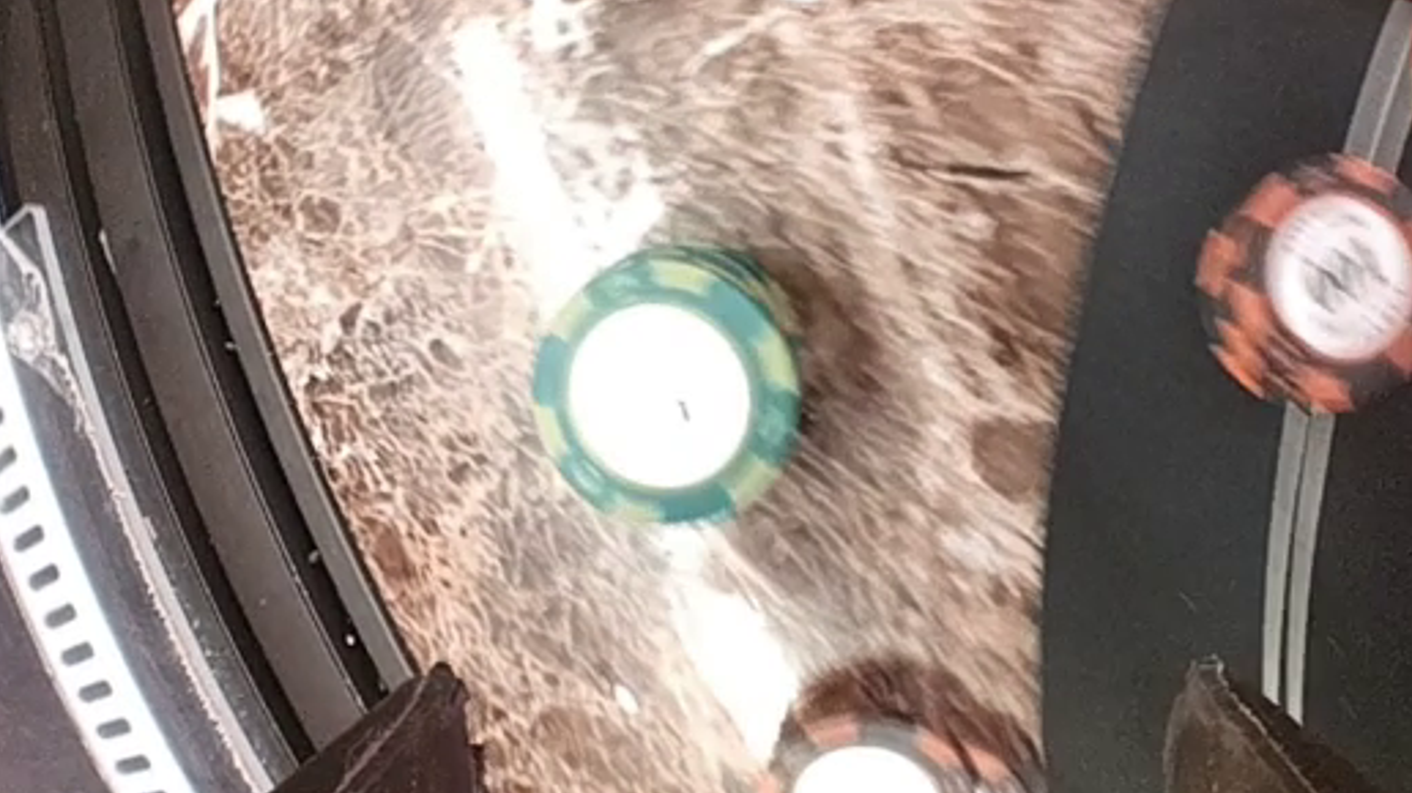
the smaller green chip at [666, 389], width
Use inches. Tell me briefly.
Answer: For the smaller green chip at [666, 389], the width is 1.5 in.
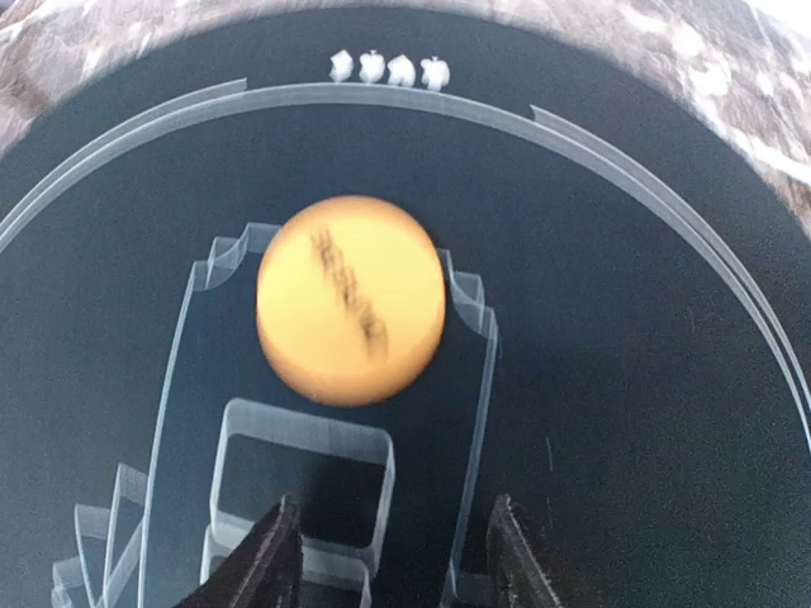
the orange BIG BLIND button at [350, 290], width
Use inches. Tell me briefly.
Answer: For the orange BIG BLIND button at [350, 290], the width is 1.9 in.
